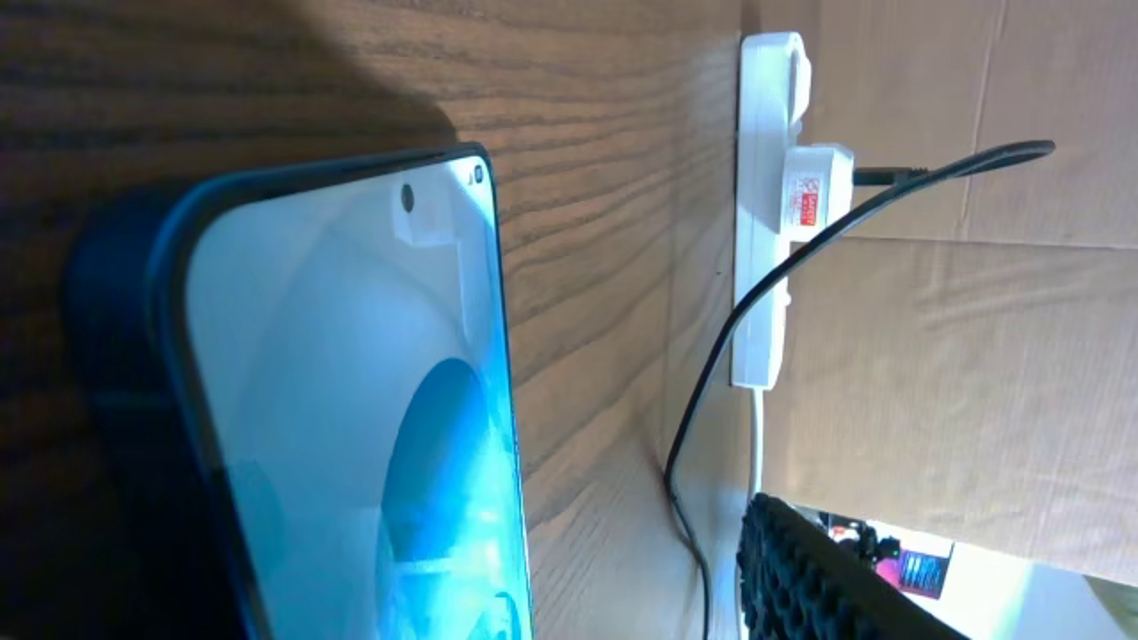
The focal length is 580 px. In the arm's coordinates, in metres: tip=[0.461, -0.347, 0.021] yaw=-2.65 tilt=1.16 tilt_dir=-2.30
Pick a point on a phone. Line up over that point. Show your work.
Phone: pixel (297, 372)
Going straight down, the gripper lands at: (485, 505)
Offset right in the picture ≈ -0.039 m
Offset up in the picture ≈ 0.032 m
Picture right, in the arm's axes = (cos(yaw), sin(yaw)) = (cos(-2.65), sin(-2.65)) = (-0.882, -0.472)
Picture up, in the arm's axes = (-sin(yaw), cos(yaw)) = (0.472, -0.882)
Move = offset right × picture right + offset up × picture up = -0.039 × (-0.882, -0.472) + 0.032 × (0.472, -0.882) = (0.050, -0.010) m
Goal = tip + move = (0.461, -0.347) + (0.050, -0.010) = (0.511, -0.357) m
Distance to move = √(0.050² + (-0.010)²) = 0.051 m
Lined up already (within 0.02 m)? 0.051 ≥ 0.02, so no
